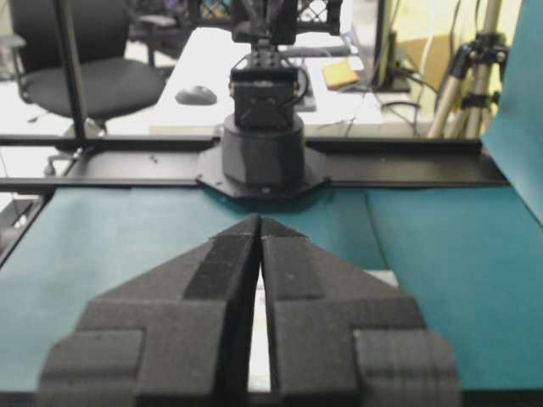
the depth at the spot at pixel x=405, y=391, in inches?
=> 3.0
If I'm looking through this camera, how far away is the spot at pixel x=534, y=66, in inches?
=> 26.9
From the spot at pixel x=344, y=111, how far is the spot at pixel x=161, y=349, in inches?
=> 43.2
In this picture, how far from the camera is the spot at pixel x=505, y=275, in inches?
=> 24.5
